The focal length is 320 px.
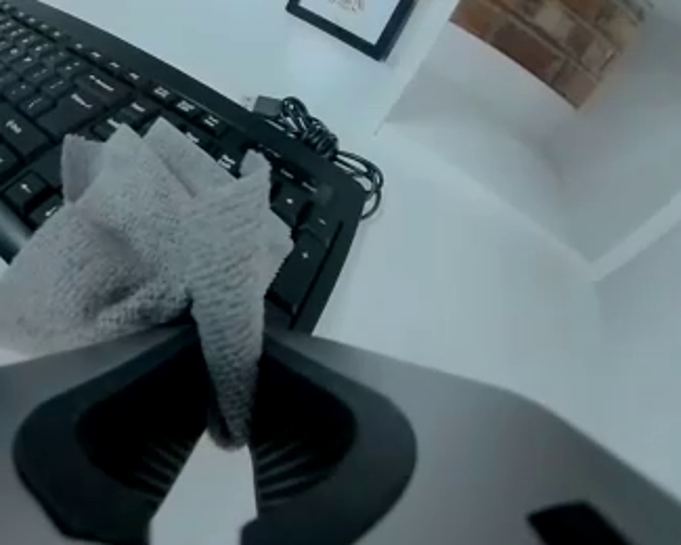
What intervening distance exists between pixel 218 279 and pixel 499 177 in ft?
1.052

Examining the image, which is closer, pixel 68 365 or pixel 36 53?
pixel 68 365

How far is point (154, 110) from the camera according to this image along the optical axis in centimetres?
13.9

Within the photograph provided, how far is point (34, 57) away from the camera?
0.108 meters

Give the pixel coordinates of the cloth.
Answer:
[141,244]

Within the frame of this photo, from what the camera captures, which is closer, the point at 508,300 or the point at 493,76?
the point at 508,300

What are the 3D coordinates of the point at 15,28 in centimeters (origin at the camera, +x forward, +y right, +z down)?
(10.3, -23.1, -16.9)

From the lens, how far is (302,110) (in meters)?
0.202

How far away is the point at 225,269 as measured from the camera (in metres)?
0.082

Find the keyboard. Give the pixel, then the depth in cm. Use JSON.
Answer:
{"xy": [47, 97], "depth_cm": 10.7}

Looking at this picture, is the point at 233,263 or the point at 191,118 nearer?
the point at 233,263

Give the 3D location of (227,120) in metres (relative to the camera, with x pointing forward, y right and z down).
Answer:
(0.161, -0.063, -0.087)

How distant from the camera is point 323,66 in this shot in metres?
0.288

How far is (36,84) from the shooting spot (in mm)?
105

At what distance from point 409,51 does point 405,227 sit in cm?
13.0

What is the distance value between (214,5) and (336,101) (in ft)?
0.712

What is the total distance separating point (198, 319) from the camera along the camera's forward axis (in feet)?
0.284

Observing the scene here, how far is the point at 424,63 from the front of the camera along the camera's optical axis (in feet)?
1.320

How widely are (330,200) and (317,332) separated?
0.069 m
